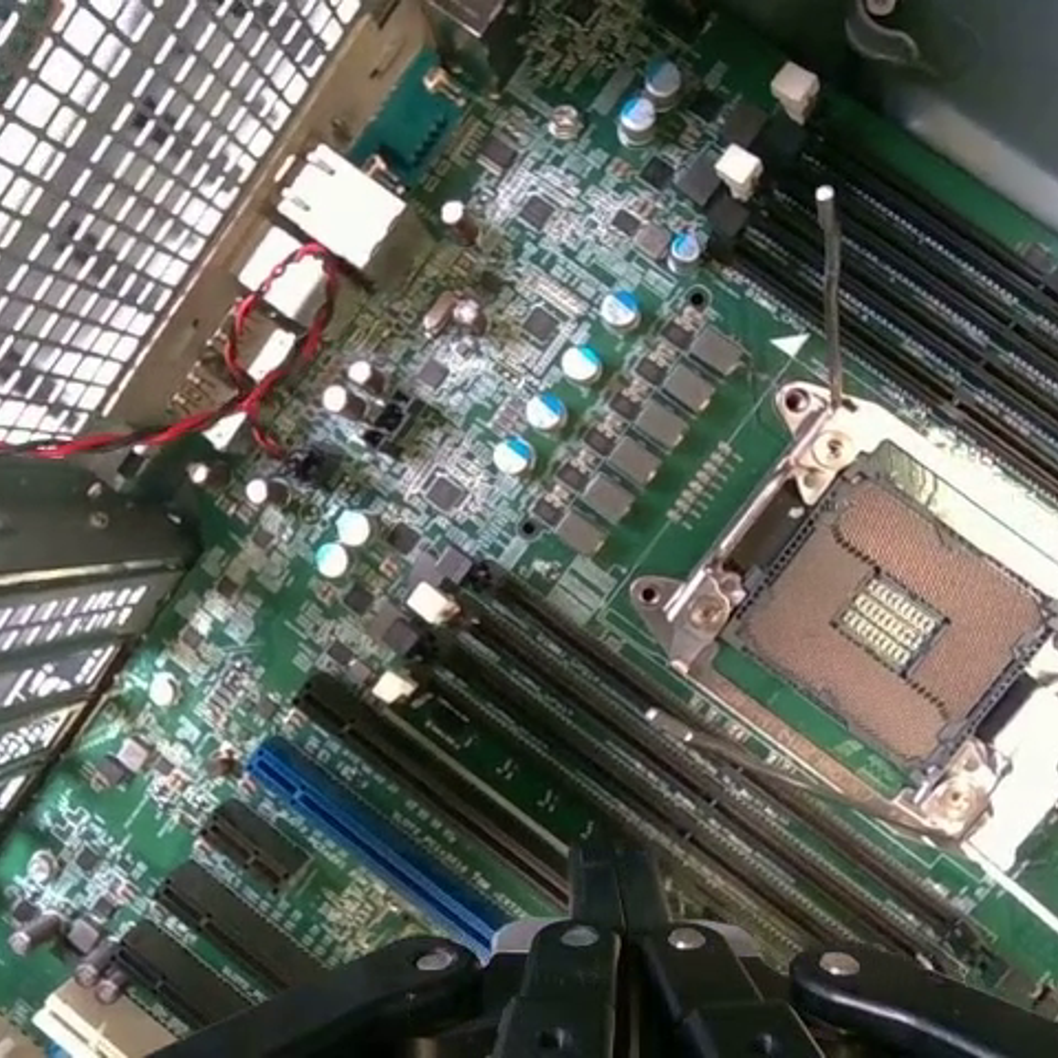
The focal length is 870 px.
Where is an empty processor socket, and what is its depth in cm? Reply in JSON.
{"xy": [895, 618], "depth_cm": 19.9}
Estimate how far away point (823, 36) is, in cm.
18.6
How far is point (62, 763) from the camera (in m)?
0.225
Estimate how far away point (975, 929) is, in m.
0.198
